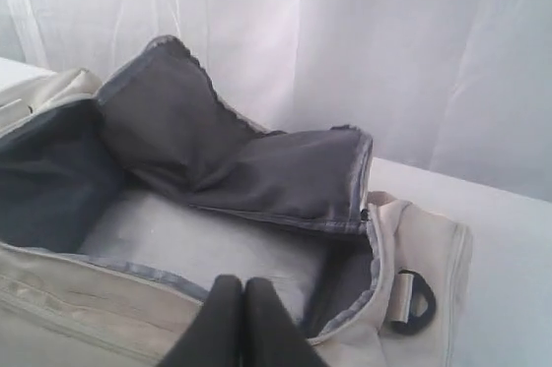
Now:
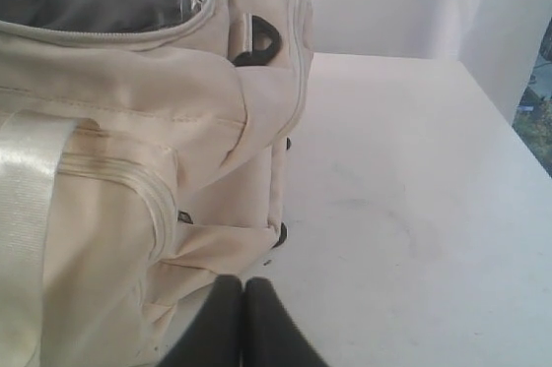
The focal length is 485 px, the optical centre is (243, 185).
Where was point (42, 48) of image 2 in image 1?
hidden
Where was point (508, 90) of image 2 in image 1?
out of view
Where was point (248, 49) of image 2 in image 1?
[405, 318]
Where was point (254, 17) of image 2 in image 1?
[415, 275]
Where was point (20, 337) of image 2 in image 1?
out of view
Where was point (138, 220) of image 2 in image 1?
out of view
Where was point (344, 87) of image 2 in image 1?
[494, 240]
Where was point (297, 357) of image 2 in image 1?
on the gripper
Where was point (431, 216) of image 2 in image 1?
out of view
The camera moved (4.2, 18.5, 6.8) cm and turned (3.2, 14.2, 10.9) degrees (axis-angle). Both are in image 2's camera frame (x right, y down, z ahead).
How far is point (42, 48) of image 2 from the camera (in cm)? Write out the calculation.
Same point in image 1: hidden, so can't triangulate
Estimated depth ~ 23.2 cm
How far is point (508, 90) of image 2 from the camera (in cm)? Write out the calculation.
Same point in image 1: out of view, so can't triangulate
Estimated depth ~ 77.2 cm
